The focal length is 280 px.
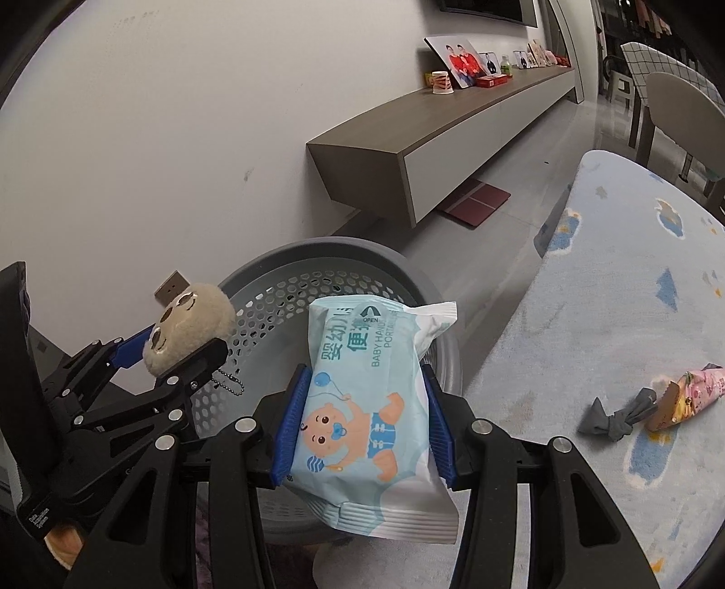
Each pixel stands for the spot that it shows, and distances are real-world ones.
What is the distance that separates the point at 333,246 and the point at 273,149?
20.75 inches

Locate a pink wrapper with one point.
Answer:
[689, 399]

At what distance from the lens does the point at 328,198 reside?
2.626 feet

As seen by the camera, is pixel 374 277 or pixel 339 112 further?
pixel 339 112

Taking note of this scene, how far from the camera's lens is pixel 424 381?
9.8 cm

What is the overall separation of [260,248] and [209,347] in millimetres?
642

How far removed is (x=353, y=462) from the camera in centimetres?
7.4

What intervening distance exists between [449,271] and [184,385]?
0.758m

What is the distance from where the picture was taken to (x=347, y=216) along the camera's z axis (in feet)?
2.914

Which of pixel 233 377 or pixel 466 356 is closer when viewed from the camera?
pixel 233 377

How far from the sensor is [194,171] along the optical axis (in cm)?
49.2

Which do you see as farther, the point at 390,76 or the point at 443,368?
the point at 390,76

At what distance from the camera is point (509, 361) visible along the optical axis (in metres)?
0.170

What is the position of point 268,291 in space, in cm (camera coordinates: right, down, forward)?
(-10.7, -2.1, 29.9)

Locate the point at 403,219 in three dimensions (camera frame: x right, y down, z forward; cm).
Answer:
(9.3, -21.4, 63.8)

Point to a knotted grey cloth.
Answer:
(621,417)

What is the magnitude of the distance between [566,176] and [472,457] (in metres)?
1.383

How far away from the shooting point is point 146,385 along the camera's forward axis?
611 millimetres

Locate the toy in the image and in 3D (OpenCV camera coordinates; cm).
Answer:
[190,326], at (-10.5, 1.0, 14.5)

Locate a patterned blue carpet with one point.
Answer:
(635, 272)

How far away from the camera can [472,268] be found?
764 mm
